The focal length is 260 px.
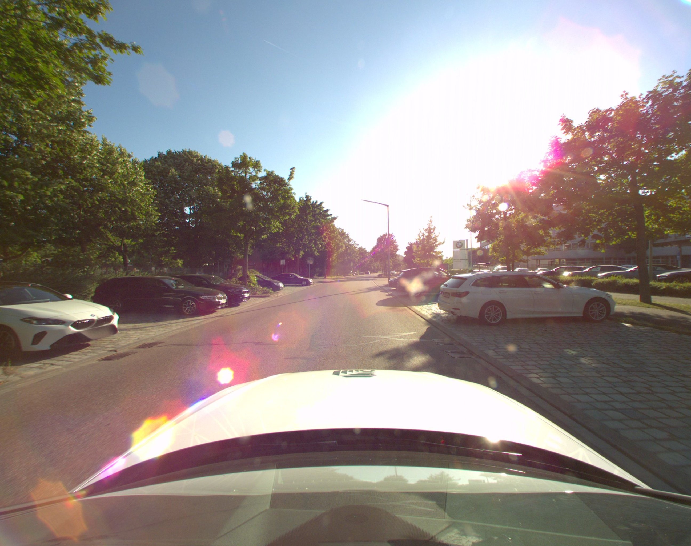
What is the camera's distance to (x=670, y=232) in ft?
41.7

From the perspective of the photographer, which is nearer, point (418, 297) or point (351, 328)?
point (351, 328)

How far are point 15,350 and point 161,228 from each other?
18.0m

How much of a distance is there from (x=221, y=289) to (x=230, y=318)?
8.99 feet

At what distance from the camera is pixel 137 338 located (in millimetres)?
6774

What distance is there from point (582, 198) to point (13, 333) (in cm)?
1619

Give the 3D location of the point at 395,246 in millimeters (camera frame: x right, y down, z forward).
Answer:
(10768, -5962, 61825)

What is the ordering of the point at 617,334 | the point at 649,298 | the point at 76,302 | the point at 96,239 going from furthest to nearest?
1. the point at 96,239
2. the point at 649,298
3. the point at 76,302
4. the point at 617,334

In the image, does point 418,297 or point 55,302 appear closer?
point 55,302

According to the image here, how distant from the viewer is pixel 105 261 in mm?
14929

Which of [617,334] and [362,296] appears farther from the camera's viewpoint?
[362,296]

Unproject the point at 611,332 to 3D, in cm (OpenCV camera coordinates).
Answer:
(596, 136, 589)

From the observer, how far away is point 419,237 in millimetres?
39233

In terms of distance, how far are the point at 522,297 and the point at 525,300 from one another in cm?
11

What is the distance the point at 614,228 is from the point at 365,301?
34.4 feet

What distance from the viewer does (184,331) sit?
7575 millimetres

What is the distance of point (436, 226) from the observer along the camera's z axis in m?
39.4

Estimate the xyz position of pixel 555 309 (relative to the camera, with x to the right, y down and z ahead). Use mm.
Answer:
(5598, 1016, 7038)

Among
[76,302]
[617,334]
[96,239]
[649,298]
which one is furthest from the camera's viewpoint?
[96,239]

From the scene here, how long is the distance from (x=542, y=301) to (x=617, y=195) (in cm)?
683

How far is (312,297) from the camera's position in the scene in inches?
628

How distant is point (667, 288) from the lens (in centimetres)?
1171

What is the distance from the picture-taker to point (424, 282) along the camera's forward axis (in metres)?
14.9
